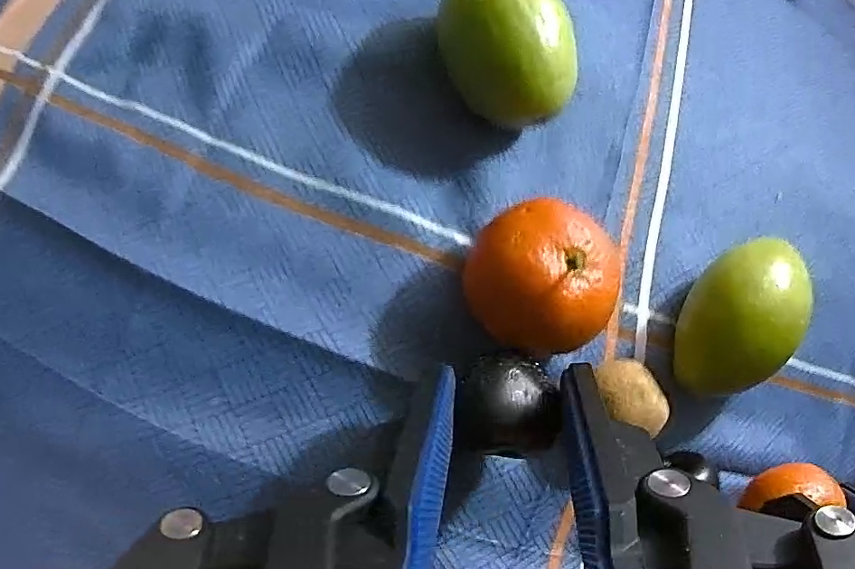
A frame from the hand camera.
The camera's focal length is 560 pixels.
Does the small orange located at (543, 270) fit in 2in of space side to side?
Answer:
yes
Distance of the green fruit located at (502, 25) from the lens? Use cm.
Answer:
13.9
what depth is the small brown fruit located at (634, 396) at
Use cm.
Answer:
13.5
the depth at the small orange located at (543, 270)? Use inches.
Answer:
4.9
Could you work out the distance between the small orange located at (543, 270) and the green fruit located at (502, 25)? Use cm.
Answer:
6.5
